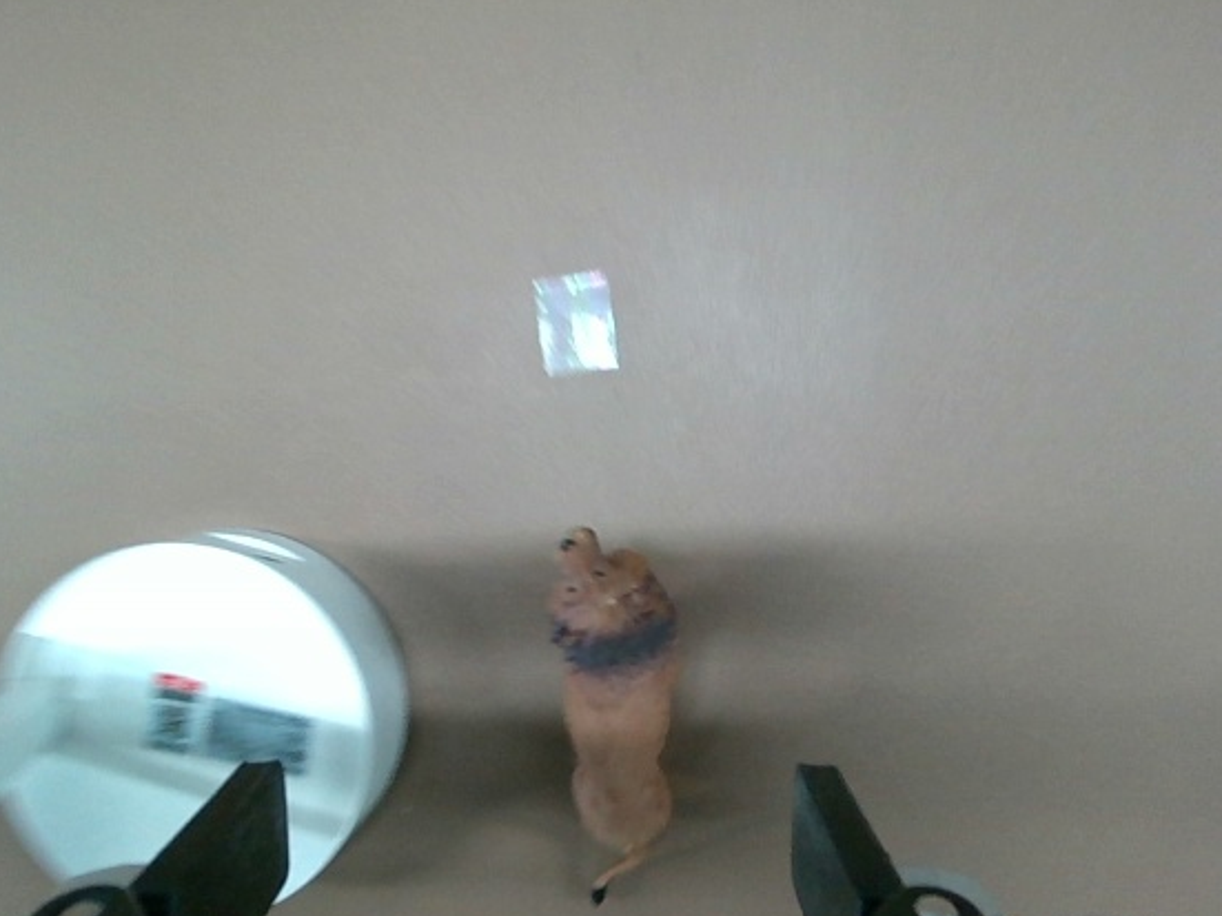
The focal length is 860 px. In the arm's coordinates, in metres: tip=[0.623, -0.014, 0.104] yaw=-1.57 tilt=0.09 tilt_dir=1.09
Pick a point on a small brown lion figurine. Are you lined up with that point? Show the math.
Small brown lion figurine: at (613, 611)
Where the gripper would land: (576, 684)
Gap right in the image ≈ 0.011 m
Gap up in the image ≈ 0.023 m
Image right, in the arm's axes = (cos(yaw), sin(yaw)) = (cos(-1.57), sin(-1.57)) = (0.001, -1.000)
Image up, in the arm's axes = (-sin(yaw), cos(yaw)) = (1.000, 0.001)
Move = gap right × image right + gap up × image up = 0.011 × (0.001, -1.000) + 0.023 × (1.000, 0.001) = (0.023, -0.011) m
Target = tip + move = (0.623, -0.014) + (0.023, -0.011) = (0.646, -0.025) m
Distance to move = √(0.023² + (-0.011)²) = 0.025 m
Lined up (within 0.02 m)? 0.025 ≥ 0.02, so no
